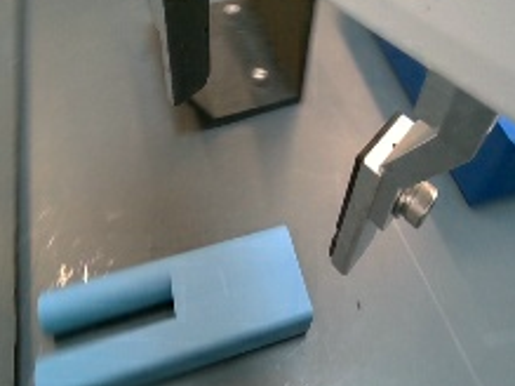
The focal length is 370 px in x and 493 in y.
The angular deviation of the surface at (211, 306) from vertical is 89 deg.
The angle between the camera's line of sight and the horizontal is 49 deg.
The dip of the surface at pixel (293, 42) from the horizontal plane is 89 deg.
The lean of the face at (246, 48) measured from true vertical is 89 deg.
